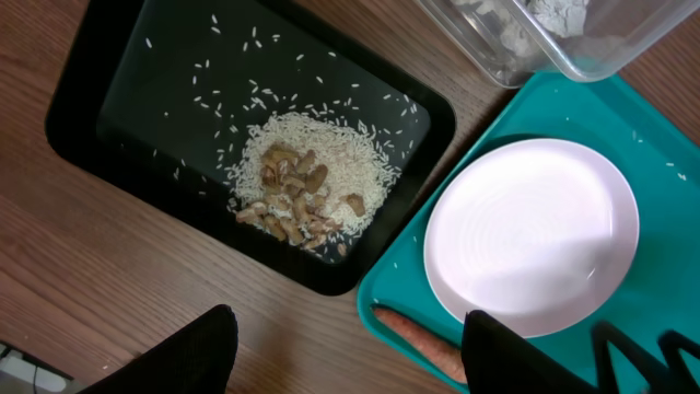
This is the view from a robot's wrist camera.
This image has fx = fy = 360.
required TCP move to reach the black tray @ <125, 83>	Left by 19cm, then up by 3cm, then forward by 23cm
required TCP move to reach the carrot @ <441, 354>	Right by 9cm, then down by 21cm, then forward by 17cm
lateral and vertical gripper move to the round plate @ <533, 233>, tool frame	Right by 17cm, then down by 10cm
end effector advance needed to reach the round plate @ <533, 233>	20cm
